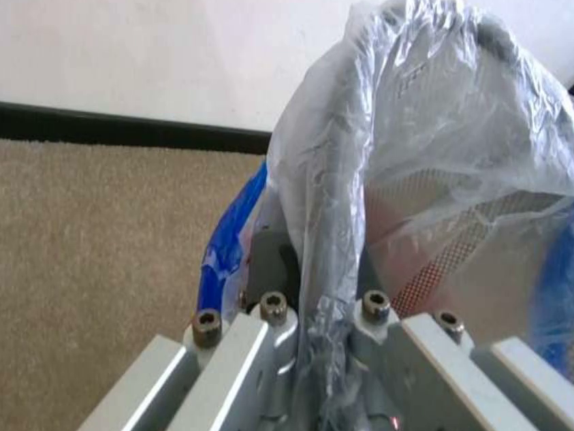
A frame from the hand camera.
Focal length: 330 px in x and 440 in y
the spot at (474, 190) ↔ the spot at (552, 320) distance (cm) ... 7.6
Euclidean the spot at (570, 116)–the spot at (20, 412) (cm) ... 54.0
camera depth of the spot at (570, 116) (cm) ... 17.0
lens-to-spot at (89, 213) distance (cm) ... 53.1
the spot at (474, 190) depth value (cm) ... 18.9
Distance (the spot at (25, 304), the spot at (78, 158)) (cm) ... 21.7
